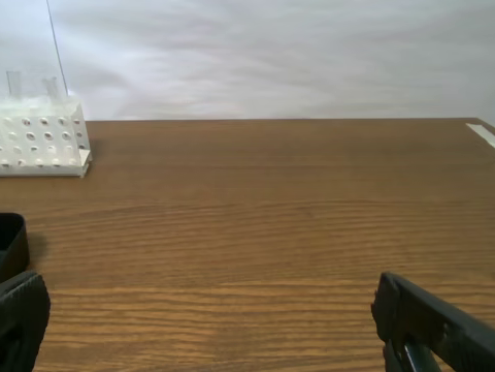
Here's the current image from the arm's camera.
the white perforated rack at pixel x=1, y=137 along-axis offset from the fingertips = 301 mm
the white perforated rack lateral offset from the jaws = left 284 mm
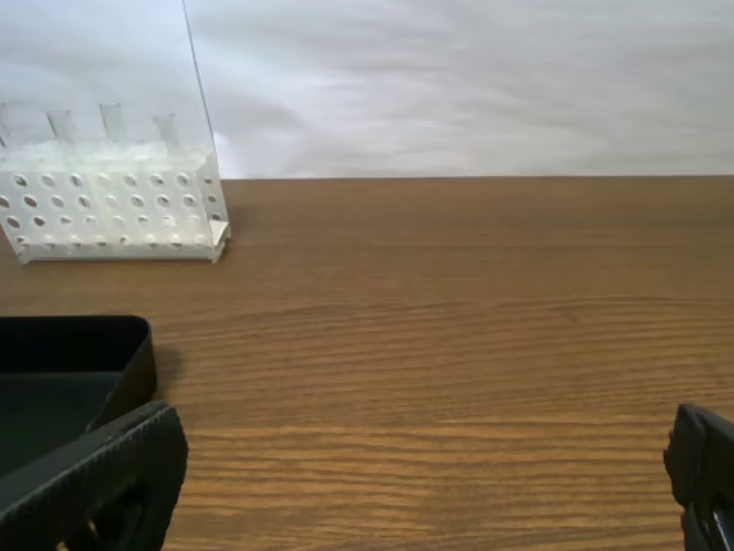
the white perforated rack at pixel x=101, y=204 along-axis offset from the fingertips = 300 mm
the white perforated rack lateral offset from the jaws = left 295 mm
